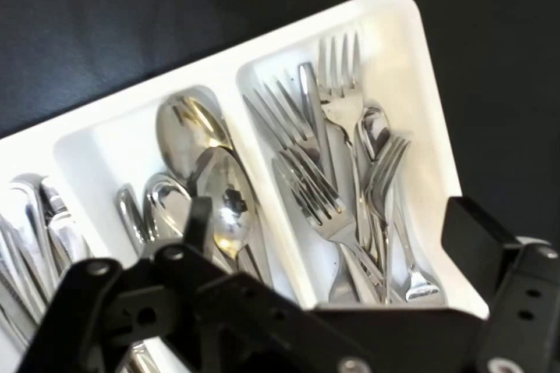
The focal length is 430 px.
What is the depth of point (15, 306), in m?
0.253
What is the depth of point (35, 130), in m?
0.200
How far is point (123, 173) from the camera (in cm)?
25.2
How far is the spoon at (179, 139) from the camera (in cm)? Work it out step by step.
True span ≈ 3.7 cm
Opposite edges: (161, 153), (212, 114)
Apparent span = √((212 − 161)² + (153 − 114)²) = 64 px
Distance = focal length × true span ÷ apparent span = 430 × 3.7 ÷ 64 = 24.9 cm
